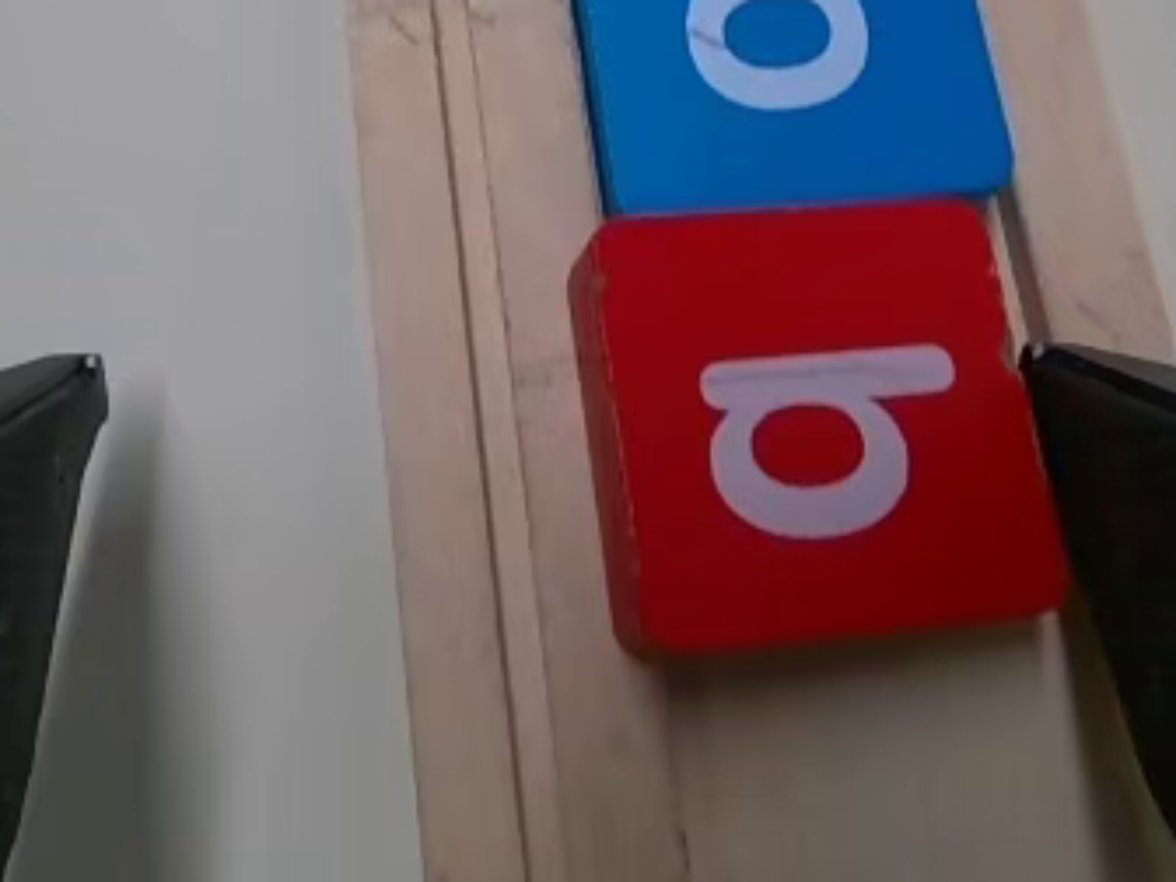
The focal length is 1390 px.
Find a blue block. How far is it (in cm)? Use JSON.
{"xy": [775, 8], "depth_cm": 11.0}
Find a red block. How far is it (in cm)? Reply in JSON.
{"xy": [806, 407], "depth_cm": 9.8}
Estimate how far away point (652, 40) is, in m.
0.110
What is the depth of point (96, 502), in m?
0.121
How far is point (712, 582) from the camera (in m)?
0.094
